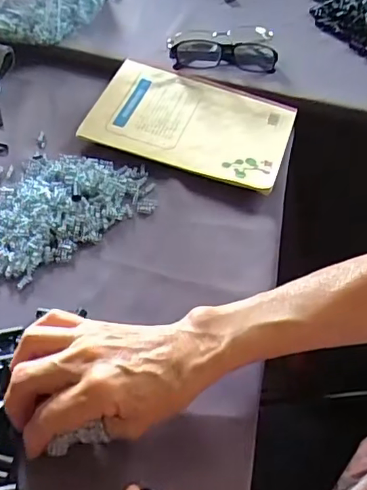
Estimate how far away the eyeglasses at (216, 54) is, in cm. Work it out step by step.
Endpoints: (169, 53), (277, 58)
Real span ≈ 13.0 cm
Apparent span = sqrt((277 - 169)^2 + (58 - 53)^2) = 108 px
Focal length ≈ 530 px
Depth = focal length * real span / apparent span = 530 * 13.0 / 108 = 63.8 cm
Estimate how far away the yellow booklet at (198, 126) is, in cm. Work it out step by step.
Endpoints: (98, 98), (283, 155)
Real span ≈ 20.8 cm
Apparent span = sqrt((283 - 98)^2 + (155 - 98)^2) = 194 px
Depth = focal length * real span / apparent span = 530 * 20.8 / 194 = 56.8 cm
